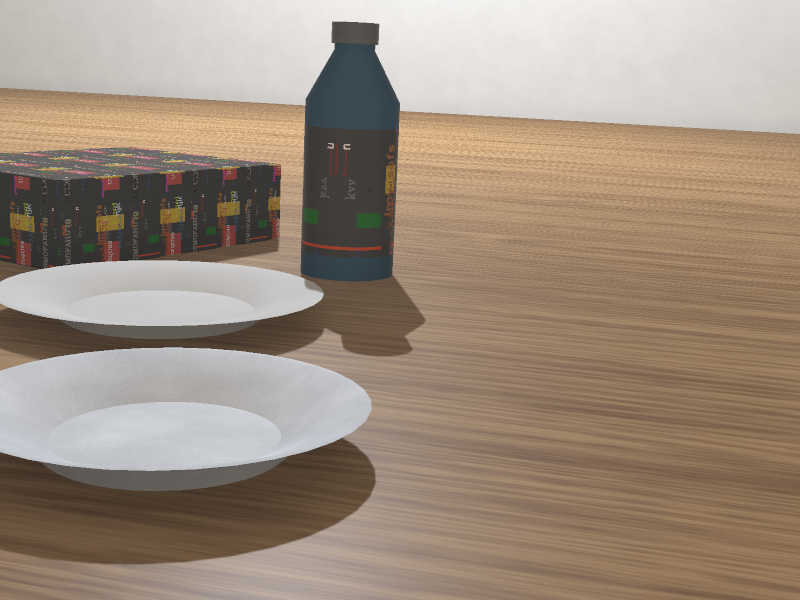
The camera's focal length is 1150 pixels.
Measured from the camera, the bottle at [350, 162] is 0.714 m away.
Measured from the camera, the box at [131, 205] is 0.753 m away.
Measured from the camera, the plate at [172, 415] is 0.432 m away.
Measured from the camera, the spot at pixel [296, 190] is 1.209 m away.
